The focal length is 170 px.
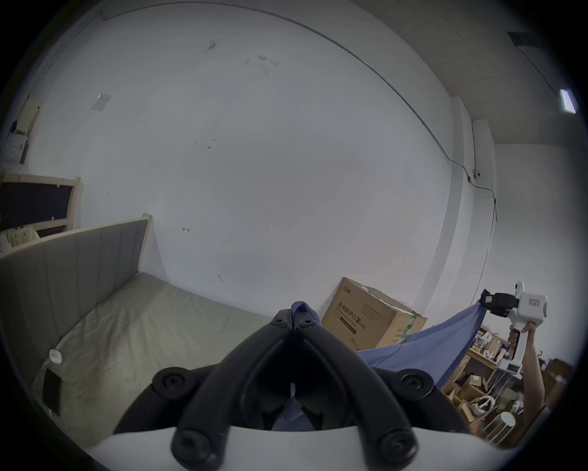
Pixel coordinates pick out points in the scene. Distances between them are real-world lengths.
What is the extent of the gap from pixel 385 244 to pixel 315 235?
2.454 feet

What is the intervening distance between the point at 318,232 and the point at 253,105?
3.408 feet

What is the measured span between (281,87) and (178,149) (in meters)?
0.88

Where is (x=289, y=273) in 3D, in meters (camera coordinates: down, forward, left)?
(0.273, 1.252, 0.033)

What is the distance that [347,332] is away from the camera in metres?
1.11

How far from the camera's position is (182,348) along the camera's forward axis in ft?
1.79

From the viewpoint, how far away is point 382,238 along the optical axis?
4.853ft

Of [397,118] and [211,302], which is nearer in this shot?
[211,302]

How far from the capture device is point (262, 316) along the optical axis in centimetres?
118.5

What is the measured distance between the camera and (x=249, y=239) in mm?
1123

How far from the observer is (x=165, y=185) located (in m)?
0.89

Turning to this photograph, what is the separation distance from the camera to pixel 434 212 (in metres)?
1.75

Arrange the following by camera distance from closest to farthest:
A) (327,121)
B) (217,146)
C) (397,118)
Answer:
(217,146) < (327,121) < (397,118)

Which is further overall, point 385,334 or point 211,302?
point 211,302

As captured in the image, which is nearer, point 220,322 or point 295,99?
point 220,322

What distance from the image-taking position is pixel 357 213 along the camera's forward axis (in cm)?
135.0

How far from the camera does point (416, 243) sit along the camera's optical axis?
169.0 cm

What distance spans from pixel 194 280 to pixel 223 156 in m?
0.84

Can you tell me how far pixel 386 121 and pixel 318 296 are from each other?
1.81 m

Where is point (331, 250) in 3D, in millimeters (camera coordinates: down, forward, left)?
(106, 1327, -285)

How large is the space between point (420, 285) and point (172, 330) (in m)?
2.60

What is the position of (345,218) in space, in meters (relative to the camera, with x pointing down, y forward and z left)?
(-0.140, 1.323, -0.404)

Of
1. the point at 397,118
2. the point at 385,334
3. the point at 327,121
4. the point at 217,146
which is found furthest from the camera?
the point at 397,118
